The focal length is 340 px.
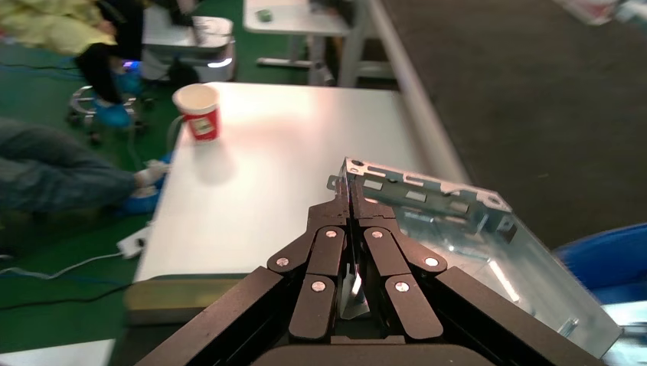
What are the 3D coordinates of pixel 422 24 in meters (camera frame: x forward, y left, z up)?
(0.684, -0.203, 0.326)

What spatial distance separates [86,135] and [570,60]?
2279 millimetres

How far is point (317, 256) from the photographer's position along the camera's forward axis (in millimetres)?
101

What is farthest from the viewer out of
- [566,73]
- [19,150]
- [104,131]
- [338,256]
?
[104,131]

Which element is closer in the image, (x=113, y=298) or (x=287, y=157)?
(x=287, y=157)

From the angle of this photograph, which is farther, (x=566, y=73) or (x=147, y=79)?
(x=147, y=79)

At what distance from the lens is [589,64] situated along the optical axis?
0.600 meters

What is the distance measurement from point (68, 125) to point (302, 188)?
202.3 centimetres

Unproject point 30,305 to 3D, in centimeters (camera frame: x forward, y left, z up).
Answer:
(127.6, 112.8, -47.0)

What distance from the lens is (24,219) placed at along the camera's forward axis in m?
1.523

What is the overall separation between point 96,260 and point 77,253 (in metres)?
0.102

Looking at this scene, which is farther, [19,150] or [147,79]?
[147,79]

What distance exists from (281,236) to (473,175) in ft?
1.114

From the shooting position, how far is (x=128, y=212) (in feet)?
5.055

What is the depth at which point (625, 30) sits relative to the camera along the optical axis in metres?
0.698

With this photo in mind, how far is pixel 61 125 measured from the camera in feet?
6.547

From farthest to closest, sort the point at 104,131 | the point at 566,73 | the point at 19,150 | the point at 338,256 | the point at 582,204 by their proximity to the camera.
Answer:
the point at 104,131 → the point at 19,150 → the point at 566,73 → the point at 582,204 → the point at 338,256

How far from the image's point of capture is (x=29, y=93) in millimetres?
2189

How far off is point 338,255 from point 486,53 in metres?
0.646

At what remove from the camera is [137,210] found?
1526mm

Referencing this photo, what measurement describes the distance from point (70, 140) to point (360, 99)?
1.229 meters

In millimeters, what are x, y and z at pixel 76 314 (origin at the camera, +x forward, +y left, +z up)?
(1260, 942, -501)

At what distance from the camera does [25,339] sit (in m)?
1.197
